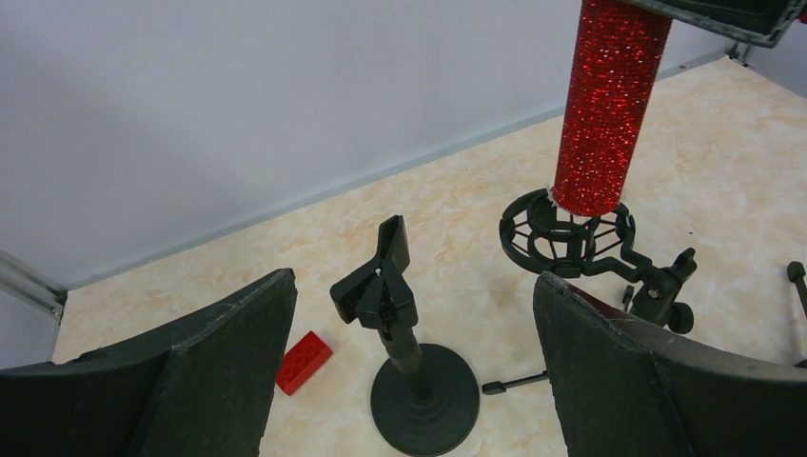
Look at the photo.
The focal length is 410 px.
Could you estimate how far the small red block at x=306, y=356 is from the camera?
0.449 meters.
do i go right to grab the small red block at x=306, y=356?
Nope.
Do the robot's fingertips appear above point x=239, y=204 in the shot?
Nope.
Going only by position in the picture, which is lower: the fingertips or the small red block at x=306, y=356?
The small red block at x=306, y=356.
